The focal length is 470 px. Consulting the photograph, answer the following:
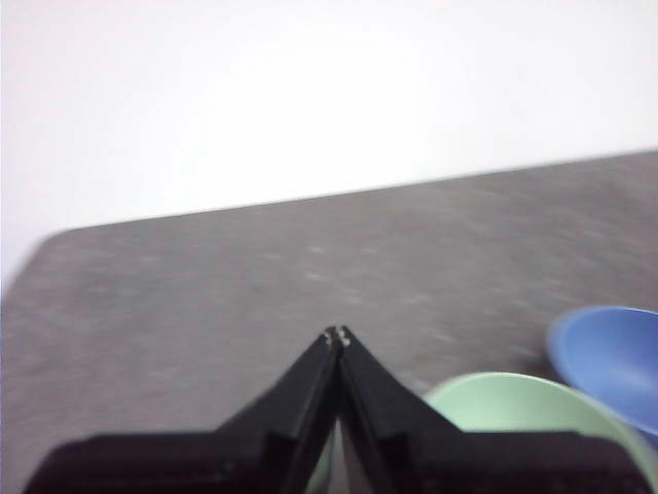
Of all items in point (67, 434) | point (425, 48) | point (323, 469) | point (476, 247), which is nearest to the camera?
point (323, 469)

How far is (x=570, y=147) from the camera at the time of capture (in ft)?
3.075

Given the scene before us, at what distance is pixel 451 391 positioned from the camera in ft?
1.171

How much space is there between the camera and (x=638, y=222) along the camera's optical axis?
0.708m

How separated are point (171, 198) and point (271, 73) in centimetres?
27.3

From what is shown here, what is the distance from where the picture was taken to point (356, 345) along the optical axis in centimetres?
12.0

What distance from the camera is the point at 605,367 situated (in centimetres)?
43.5

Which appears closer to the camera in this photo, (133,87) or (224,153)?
(133,87)

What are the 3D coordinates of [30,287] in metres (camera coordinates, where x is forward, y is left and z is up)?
(0.646, 0.422, -0.055)

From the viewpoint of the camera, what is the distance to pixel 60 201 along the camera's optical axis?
0.773m

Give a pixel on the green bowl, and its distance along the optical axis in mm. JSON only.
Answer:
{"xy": [514, 407], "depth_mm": 367}

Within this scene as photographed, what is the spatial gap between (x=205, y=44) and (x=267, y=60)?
0.095 m

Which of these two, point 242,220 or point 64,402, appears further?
point 242,220

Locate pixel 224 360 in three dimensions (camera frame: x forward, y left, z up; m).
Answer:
(0.500, 0.120, -0.121)

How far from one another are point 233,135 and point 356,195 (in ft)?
0.790

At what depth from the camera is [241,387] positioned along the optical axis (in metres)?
0.466

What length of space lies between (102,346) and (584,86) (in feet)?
2.973

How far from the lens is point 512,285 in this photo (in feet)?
1.938
